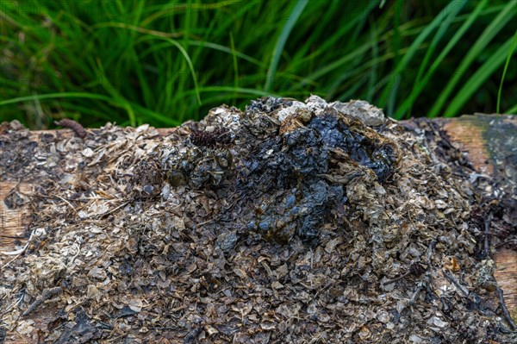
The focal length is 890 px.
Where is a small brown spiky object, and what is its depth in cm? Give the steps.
Pixel: (211, 137)
Opposite edges: (189, 138), (231, 136)
Span in pixels = sqrt((231 - 189)^2 + (138 - 136)^2) = 42 px
True span: about 1.8 cm
Distance from the camera = focal length * true span / span in pixels = 890 * 1.8 / 42 = 38.1 cm
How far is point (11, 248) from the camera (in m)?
0.381
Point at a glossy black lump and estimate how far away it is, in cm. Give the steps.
Pixel: (302, 172)
Opposite edges: (247, 216), (371, 132)
Span in pixels = sqrt((371 - 247)^2 + (216 - 132)^2) = 150 px
True span: about 6.3 cm
Distance from the camera = focal length * true span / span in pixels = 890 * 6.3 / 150 = 37.4 cm
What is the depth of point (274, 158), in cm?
36.9
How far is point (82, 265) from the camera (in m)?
0.365
